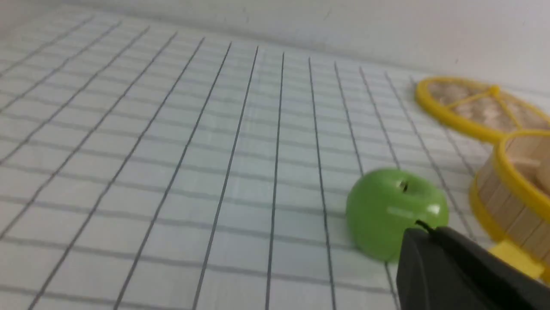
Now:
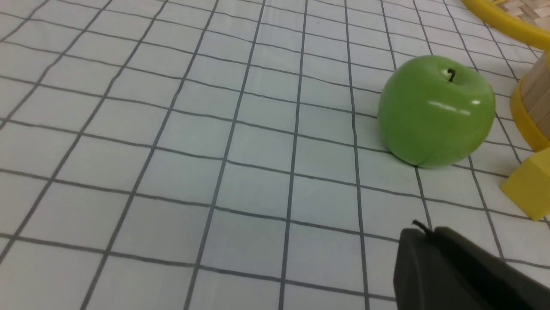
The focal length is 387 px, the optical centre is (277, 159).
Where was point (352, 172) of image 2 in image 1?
[326, 270]
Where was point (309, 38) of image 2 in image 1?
[282, 147]
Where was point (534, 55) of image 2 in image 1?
[486, 150]
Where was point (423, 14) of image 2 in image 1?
[385, 120]
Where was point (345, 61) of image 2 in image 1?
[316, 167]
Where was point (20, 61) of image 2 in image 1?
[18, 182]
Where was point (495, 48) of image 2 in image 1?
[451, 146]
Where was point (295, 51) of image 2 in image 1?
[270, 159]
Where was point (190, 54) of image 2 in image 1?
[174, 167]
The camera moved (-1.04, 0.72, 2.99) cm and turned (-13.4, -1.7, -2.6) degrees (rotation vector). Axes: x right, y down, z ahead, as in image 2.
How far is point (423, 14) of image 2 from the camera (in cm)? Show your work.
Same point in image 1: (385, 120)
Lens distortion: small
Without the rotation = (385, 120) rotated by (13.4, 1.7, 2.6) degrees = (407, 29)
Shift in x = 407 − 423 = -16 px
Pixels from centre = 407 − 277 = 130 px
Depth = (focal length × move right − pixels from centre × move ahead) / shift = (387 × (-1.04) − 130 × 2.99) / (-16) = (-402.48 − 388.7) / (-16) = -791.18 / (-16) = 49.4 cm
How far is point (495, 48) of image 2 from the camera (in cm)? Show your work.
Same point in image 1: (451, 146)
Lens distortion: small
Without the rotation = (451, 146) rotated by (13.4, 1.7, 2.6) degrees = (474, 61)
Shift in x = 474 − 495 = -21 px
Pixels from centre = 474 − 277 = 197 px
Depth = (focal length × move right − pixels from centre × move ahead) / shift = (387 × (-1.04) − 197 × 2.99) / (-21) = (-402.48 − 589.03) / (-21) = -991.51 / (-21) = 47.2 cm
